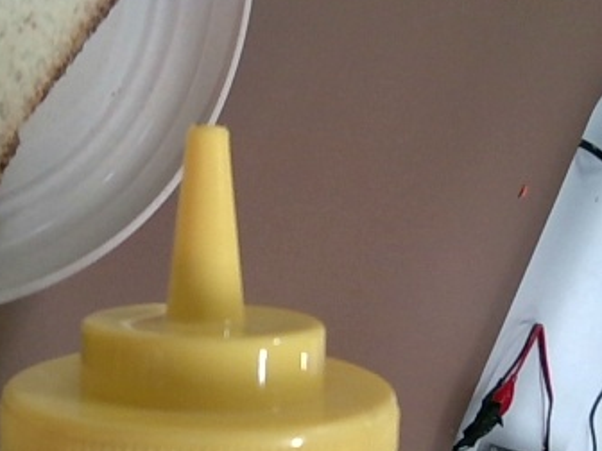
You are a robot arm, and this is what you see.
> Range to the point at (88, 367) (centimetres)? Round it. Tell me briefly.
The camera is 9 centimetres from the point at (88, 367).
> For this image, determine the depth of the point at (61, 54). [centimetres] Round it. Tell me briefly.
Approximately 19 centimetres.
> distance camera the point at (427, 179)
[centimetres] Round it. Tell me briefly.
39 centimetres or so.
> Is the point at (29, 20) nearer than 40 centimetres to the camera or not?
yes
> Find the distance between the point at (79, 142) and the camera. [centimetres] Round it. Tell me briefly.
Approximately 21 centimetres.
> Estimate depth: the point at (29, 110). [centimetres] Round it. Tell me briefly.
18 centimetres from the camera.
